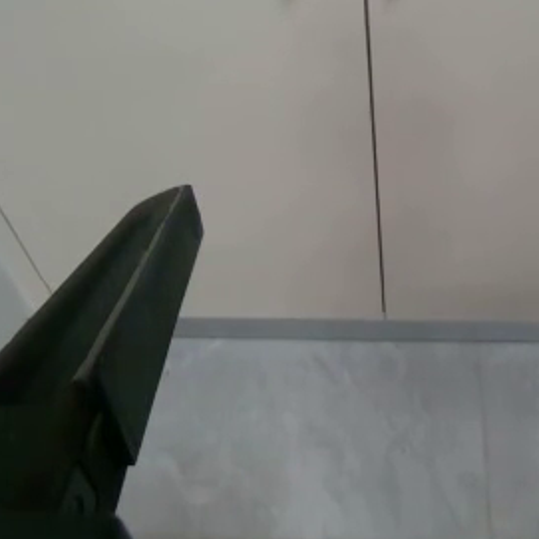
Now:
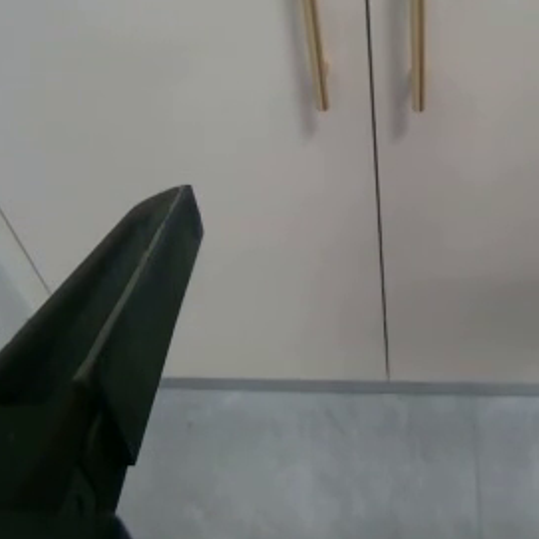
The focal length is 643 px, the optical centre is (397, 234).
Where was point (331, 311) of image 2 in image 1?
[319, 230]
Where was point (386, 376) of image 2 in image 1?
[383, 315]
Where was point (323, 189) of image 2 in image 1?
[307, 71]
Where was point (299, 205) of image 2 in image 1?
[280, 92]
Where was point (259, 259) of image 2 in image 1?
[236, 164]
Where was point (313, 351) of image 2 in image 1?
[300, 282]
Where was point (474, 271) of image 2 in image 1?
[481, 178]
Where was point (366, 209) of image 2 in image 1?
[358, 97]
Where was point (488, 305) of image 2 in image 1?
[496, 223]
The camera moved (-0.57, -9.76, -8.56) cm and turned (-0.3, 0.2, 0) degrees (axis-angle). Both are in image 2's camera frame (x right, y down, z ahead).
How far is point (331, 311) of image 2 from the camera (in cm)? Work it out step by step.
Same point in image 1: (319, 230)
Lens distortion: small
Corrected for the turn = (319, 230) rotated by (0.3, -0.2, 0) degrees = (317, 227)
Shift in y = 227 - 311 = -84 px
Pixels from centre = 227 - 234 = -7 px
Depth = (focal length * move down - pixels from centre * move ahead) / shift = (643 * (-9.76) - (-7) * (-8.56)) / (-84) = (-6275.68 - 59.92) / (-84) = -6335.6 / (-84) = 75.4 cm
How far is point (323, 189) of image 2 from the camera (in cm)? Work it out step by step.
Same point in image 1: (307, 71)
Lens distortion: small
Corrected for the turn = (307, 71) rotated by (0.3, -0.2, 0) degrees = (305, 67)
Shift in y = 67 - 189 = -122 px
Pixels from centre = 67 - 234 = -167 px
Depth = (focal length * move down - pixels from centre * move ahead) / shift = (643 * (-9.76) - (-167) * (-8.56)) / (-122) = (-6275.68 - 1429.52) / (-122) = -7705.2 / (-122) = 63.2 cm
